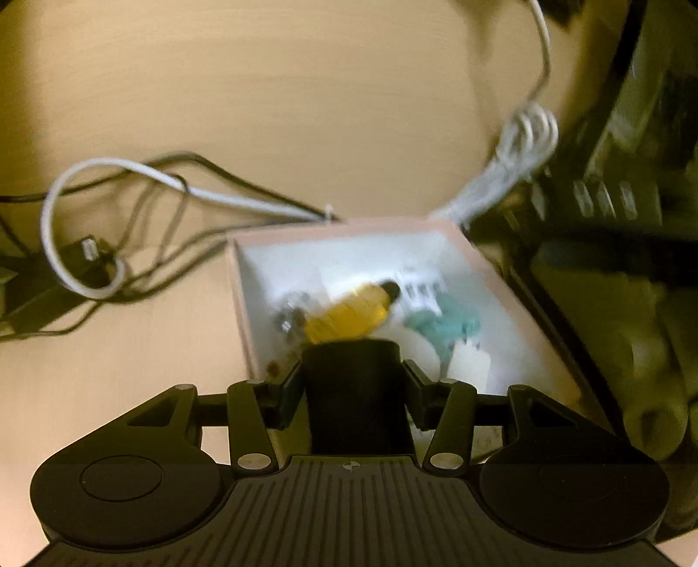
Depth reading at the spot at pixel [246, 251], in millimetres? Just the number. 225
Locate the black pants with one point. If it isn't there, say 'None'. None
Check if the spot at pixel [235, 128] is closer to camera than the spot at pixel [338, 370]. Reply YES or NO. NO
